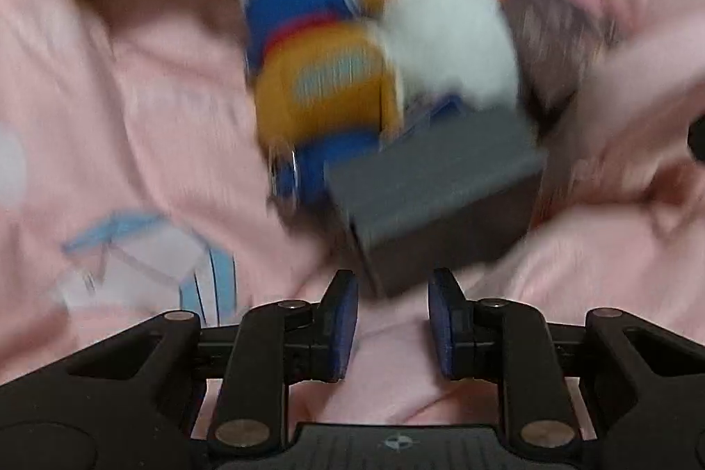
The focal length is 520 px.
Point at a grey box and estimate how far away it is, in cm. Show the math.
Position in the image: (436, 195)
Opposite edges: (342, 229), (544, 158)
Span in the image = √((544 - 342)² + (229 - 158)²) = 214 px
Real span ≈ 7.2 cm
Depth = focal length × real span / span in the image = 520 × 7.2 / 214 = 17.5 cm
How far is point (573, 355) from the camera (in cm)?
9.4
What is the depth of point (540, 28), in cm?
20.2
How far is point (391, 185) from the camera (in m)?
0.170
